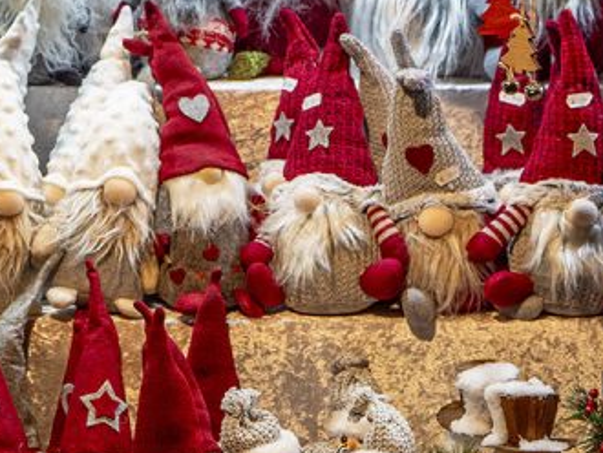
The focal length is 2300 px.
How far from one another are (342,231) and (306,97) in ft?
0.96

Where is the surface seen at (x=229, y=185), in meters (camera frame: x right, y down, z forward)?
(-0.12, -0.07, 3.93)

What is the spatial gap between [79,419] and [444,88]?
1.13 m

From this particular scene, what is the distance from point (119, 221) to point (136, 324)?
0.17m

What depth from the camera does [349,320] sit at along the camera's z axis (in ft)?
12.7

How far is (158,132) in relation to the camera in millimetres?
4021

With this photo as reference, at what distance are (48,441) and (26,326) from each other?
0.20 meters

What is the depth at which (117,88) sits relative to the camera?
13.2 feet

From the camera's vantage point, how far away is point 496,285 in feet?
12.5

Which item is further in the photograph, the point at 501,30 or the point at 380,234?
the point at 380,234

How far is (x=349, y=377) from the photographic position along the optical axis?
3692mm

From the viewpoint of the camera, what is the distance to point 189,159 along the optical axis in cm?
393

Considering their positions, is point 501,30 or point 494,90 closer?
point 501,30

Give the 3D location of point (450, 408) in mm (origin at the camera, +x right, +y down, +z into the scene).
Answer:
(247, 301, 3828)

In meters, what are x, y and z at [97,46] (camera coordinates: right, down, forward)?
(-0.39, -0.34, 4.40)

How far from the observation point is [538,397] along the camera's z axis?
3.46 meters

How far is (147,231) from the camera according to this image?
3.92 m

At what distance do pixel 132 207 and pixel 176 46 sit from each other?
32 cm

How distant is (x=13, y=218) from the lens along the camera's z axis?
390 centimetres

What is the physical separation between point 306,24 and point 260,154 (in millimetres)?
330
